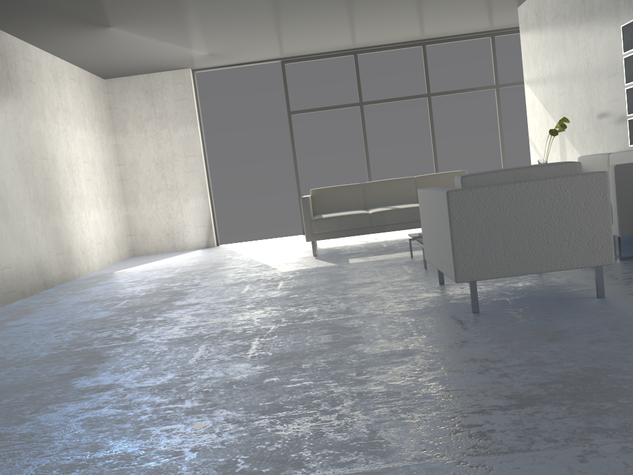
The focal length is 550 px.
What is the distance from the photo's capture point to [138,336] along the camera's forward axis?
299 centimetres

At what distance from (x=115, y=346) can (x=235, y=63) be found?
5.63m

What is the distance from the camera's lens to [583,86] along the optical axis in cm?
524

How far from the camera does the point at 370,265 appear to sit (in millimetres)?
4438

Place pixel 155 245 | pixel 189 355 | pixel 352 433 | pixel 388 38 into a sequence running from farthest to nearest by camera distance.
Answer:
pixel 155 245
pixel 388 38
pixel 189 355
pixel 352 433

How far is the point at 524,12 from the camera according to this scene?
6.42 meters

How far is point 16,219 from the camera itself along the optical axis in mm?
5028

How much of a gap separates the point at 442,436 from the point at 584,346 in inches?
33.0

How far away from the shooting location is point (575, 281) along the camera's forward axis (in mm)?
2997

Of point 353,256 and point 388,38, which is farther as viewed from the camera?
point 388,38

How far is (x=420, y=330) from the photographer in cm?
243

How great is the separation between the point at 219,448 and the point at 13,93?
4.95 meters

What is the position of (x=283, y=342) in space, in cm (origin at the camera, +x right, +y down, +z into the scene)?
(-15, 48, 252)

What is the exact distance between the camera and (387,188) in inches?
233

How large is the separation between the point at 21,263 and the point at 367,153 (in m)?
4.64

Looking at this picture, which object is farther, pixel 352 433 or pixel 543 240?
pixel 543 240

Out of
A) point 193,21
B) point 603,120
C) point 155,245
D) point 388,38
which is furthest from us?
point 155,245

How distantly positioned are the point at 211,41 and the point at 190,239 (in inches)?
109

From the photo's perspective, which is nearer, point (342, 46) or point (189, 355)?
point (189, 355)

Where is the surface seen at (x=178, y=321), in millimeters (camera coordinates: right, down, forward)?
(-812, 496, 3223)

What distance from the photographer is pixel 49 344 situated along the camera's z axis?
10.1 ft

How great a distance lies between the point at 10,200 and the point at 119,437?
4052 mm

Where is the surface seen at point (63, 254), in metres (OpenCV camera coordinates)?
(-2.69, 0.18, 5.84)
